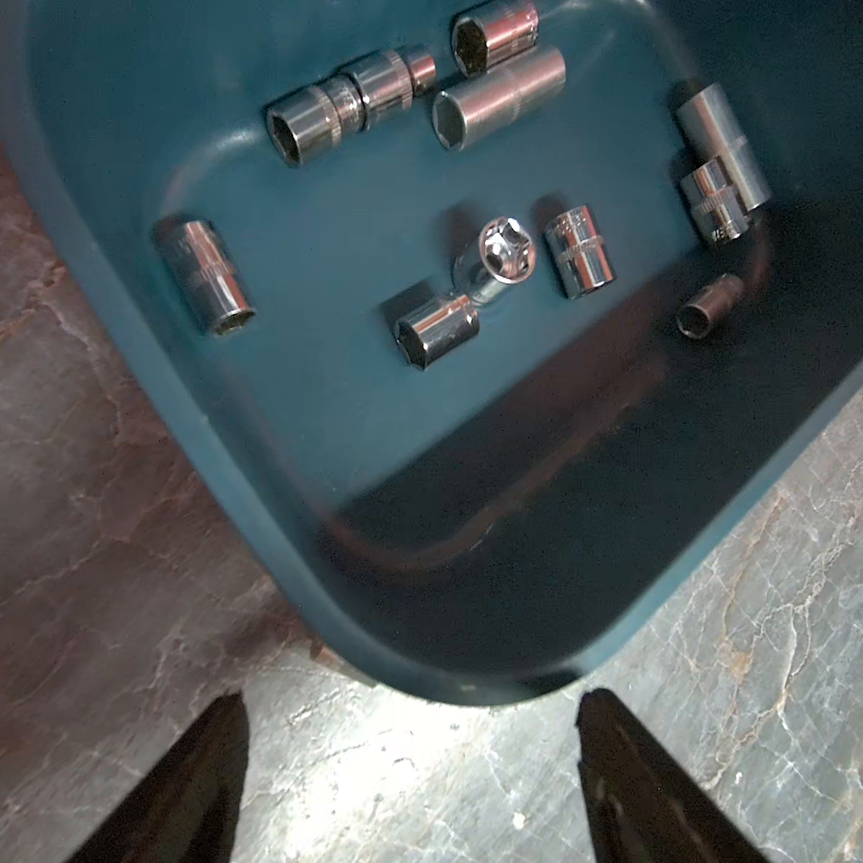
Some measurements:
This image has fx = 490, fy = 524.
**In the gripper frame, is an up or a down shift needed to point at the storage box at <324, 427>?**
up

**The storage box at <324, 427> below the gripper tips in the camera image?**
no

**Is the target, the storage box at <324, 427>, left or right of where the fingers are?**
left

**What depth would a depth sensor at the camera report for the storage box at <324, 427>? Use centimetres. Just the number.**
14.9

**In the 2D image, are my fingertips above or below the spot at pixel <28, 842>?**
above

